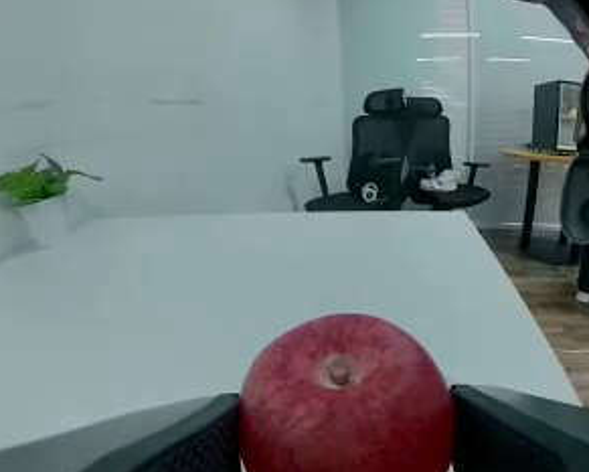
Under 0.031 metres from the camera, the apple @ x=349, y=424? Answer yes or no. No.
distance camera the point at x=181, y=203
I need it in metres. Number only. 1.158
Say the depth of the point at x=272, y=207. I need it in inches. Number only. 75.2
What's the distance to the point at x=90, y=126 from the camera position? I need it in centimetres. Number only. 77.0
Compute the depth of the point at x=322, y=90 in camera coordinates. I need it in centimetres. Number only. 252.4
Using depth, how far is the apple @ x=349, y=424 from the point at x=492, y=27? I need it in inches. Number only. 118.6
